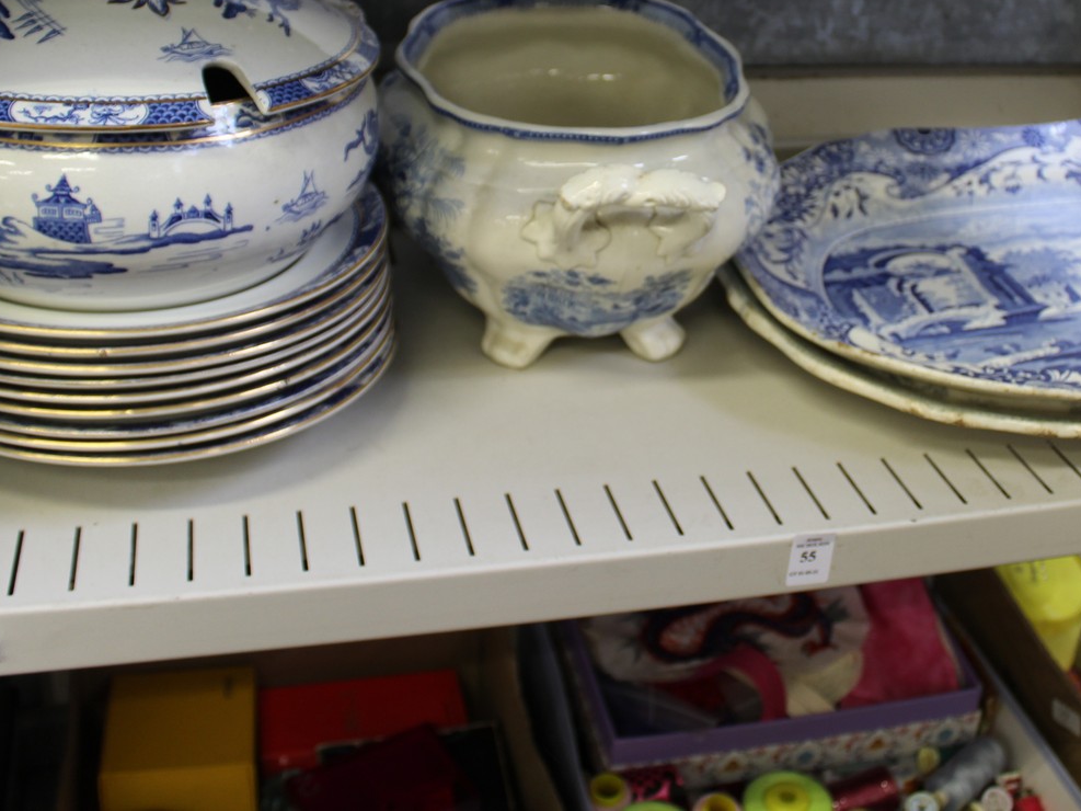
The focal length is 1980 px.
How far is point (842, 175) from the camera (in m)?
1.211
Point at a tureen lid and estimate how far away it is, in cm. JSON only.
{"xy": [111, 40], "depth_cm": 87.7}
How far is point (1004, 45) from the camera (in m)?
1.369
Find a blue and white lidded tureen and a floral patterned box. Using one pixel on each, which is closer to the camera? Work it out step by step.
Blue and white lidded tureen: pixel (113, 121), depth ≈ 84.8 cm
Floral patterned box: pixel (775, 735), depth ≈ 120.4 cm
Comparison: 84.8 < 120.4
Closer to the camera: blue and white lidded tureen
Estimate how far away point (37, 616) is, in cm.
84.5
